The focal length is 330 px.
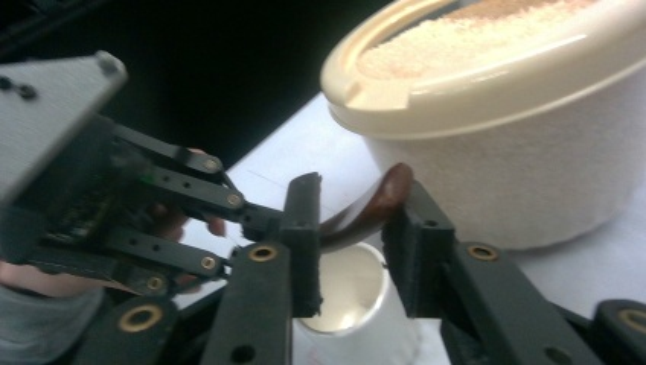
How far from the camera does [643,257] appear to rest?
7.66 inches

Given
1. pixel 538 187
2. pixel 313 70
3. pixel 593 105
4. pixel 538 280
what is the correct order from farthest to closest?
pixel 313 70 > pixel 538 280 > pixel 538 187 > pixel 593 105

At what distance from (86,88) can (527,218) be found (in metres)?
0.223

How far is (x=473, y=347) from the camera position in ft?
0.204

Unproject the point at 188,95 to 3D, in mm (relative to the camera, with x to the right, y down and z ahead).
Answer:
(-450, -292, 1107)

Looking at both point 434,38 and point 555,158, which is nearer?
point 555,158

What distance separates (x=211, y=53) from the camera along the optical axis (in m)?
1.115

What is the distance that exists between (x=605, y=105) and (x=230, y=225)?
38.5 cm

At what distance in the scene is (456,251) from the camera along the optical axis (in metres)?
0.070

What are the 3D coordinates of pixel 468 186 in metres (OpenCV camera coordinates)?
(0.081, 0.002, 0.183)

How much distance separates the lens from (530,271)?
0.218 metres

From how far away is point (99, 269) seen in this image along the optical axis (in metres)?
0.134

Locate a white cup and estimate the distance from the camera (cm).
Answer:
(346, 297), 23.3 cm

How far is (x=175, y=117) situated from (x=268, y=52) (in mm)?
417

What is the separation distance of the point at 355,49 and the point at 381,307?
0.598 feet

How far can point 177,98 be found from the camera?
3.578 ft

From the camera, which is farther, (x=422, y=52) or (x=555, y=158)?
(x=422, y=52)

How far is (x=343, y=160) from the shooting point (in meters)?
0.428
